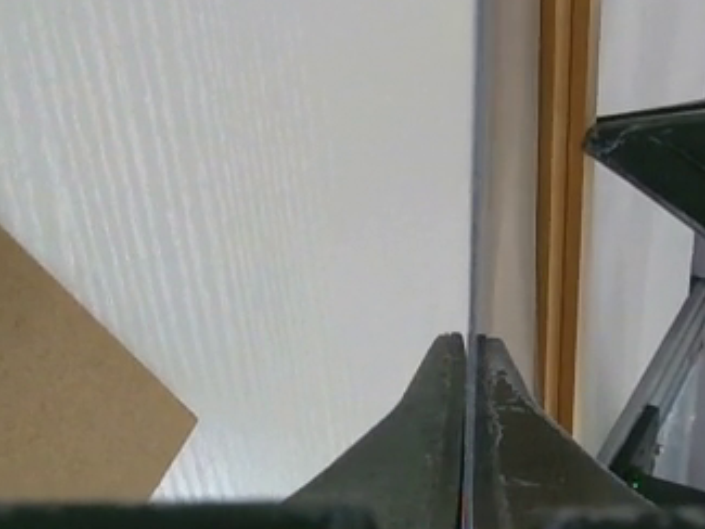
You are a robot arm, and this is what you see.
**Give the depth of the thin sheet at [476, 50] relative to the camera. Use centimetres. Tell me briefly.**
30.2 centimetres.

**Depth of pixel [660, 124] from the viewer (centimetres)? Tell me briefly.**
Roughly 35.1 centimetres.

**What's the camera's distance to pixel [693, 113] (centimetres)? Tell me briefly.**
About 34.7 centimetres.

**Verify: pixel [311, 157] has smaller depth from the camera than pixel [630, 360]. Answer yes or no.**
yes

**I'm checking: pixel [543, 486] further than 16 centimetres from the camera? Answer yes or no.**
no

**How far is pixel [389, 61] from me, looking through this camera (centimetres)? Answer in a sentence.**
I'd estimate 25.4 centimetres.

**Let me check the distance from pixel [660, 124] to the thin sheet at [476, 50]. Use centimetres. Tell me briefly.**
approx 10.2 centimetres

